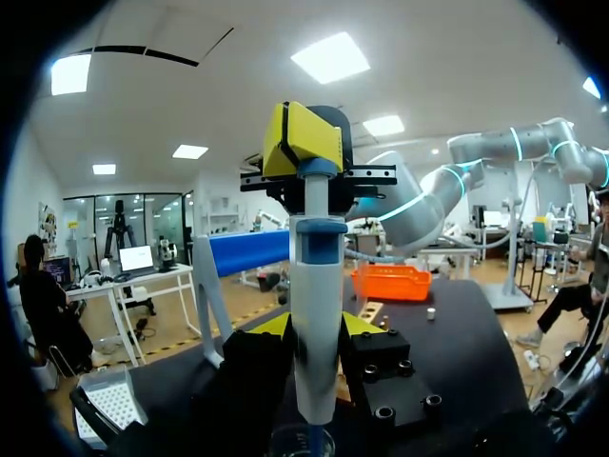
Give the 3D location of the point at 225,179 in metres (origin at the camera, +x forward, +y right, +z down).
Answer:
(4.765, -2.300, -1.534)

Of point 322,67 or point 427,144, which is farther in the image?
point 427,144

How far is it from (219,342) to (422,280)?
28.29 inches

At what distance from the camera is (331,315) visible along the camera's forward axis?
9.5 cm

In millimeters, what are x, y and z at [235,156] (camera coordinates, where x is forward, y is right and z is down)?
(3808, -1667, -1730)

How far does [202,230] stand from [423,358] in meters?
5.072

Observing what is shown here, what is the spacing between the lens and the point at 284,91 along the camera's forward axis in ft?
6.284

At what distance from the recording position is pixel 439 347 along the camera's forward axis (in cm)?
32.9

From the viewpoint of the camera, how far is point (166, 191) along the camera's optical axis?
14.934 ft

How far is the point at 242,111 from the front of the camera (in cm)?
222.0

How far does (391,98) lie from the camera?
6.748 feet

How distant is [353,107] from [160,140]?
3087mm

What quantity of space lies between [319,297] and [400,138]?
4199mm

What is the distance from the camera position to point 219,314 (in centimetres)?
27.0

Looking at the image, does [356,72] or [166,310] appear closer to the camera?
[356,72]

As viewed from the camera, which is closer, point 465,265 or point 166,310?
point 465,265

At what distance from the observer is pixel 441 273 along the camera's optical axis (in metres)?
2.319

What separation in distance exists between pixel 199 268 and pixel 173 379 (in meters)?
0.252

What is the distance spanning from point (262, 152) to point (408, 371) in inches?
170.27

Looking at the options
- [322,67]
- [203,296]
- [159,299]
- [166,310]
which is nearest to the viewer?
[203,296]

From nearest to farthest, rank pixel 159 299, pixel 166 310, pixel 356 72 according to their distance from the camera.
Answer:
1. pixel 356 72
2. pixel 166 310
3. pixel 159 299

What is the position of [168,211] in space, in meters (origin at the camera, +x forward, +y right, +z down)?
(4.703, -4.190, -0.763)

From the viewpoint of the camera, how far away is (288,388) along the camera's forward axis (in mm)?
279
